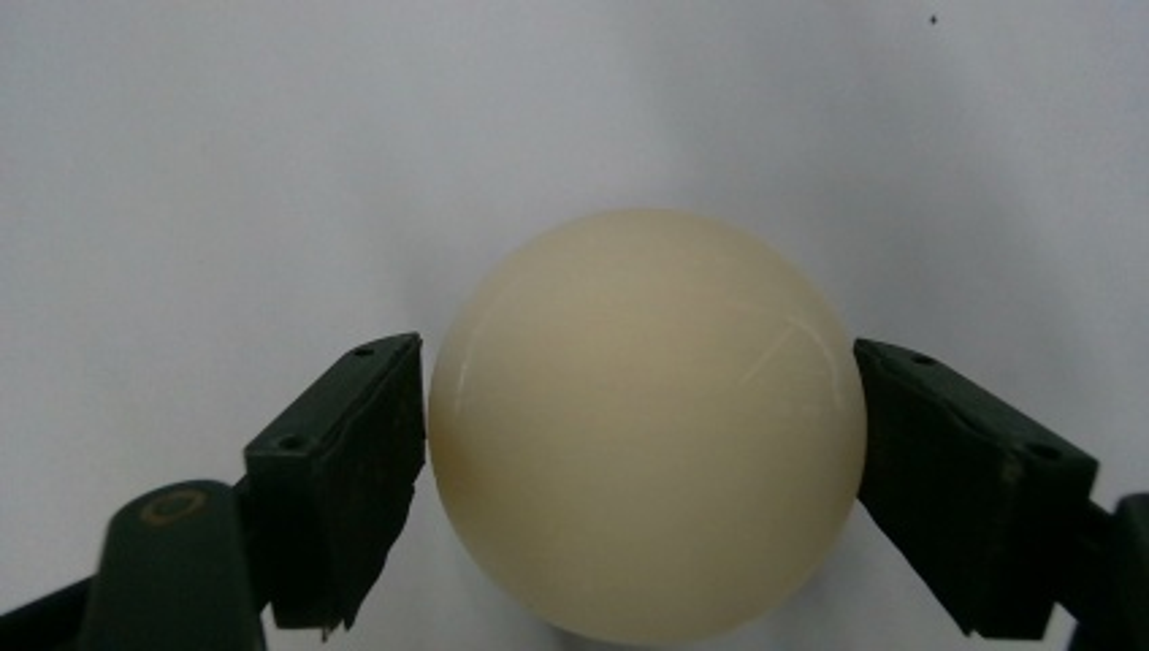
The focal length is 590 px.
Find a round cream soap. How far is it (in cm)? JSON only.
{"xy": [649, 410], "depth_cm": 7.5}
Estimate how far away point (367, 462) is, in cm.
7.3
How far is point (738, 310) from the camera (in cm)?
7.7
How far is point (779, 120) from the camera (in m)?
0.116
